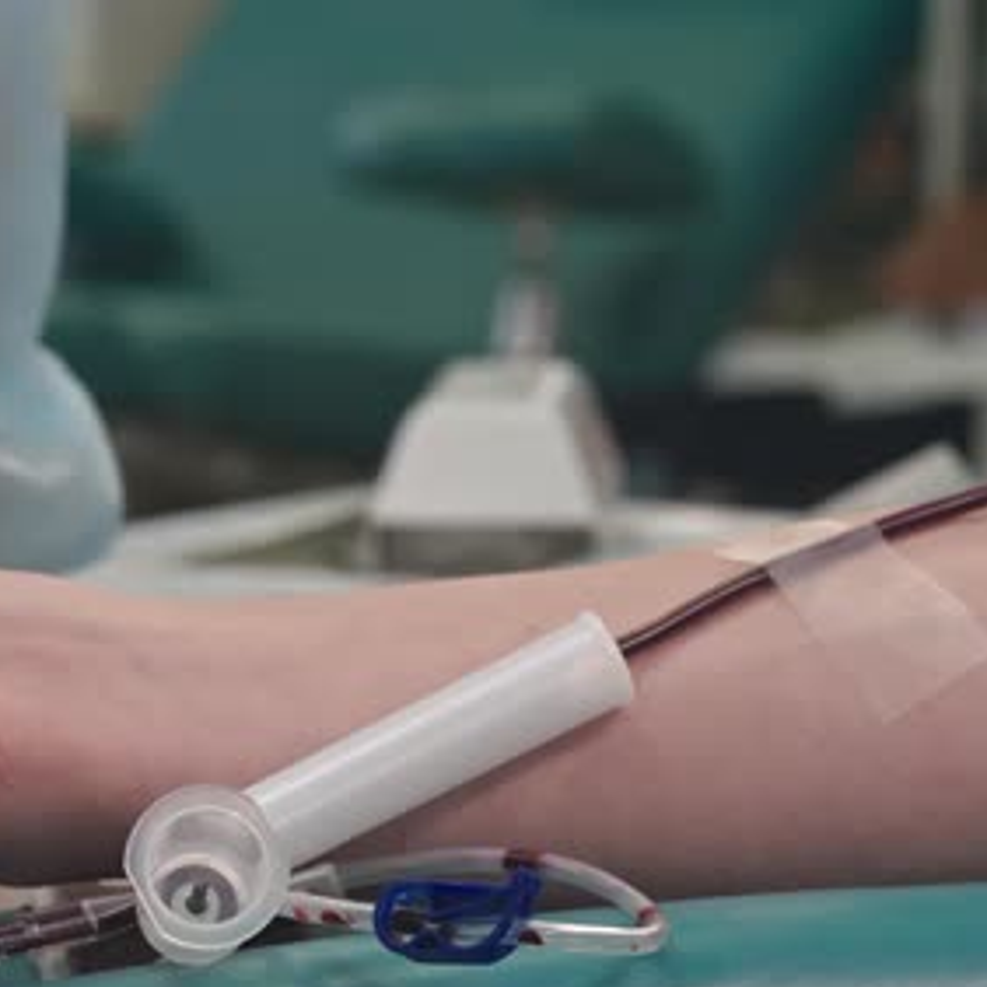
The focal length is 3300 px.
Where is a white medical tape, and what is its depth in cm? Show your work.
Pixel: (880, 617)
Edges: (722, 554), (960, 677)
Apparent span = √((960 − 722)² + (677 − 554)²) = 268 px
Physical span ≈ 4.5 cm
Distance = focal length × physical span / apparent span = 3300 × 4.5 / 268 = 55.4 cm
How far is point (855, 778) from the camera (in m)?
0.55
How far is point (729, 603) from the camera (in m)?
0.56
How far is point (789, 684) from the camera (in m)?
0.55
